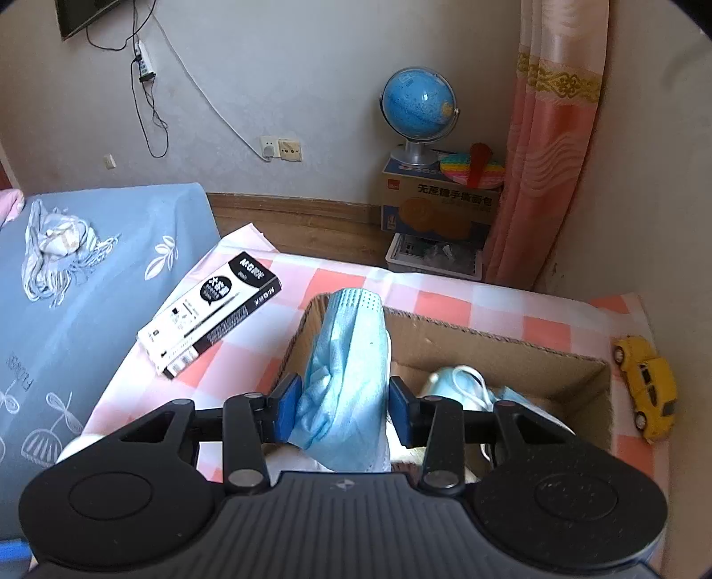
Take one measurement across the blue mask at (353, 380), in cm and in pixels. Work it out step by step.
Actual size ≈ 3.2 cm
Endpoints: (304, 380), (387, 380)
Size in the image = 387 - 304 = 83 px
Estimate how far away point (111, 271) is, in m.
0.548
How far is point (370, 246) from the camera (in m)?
1.204
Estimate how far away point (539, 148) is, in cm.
50.6
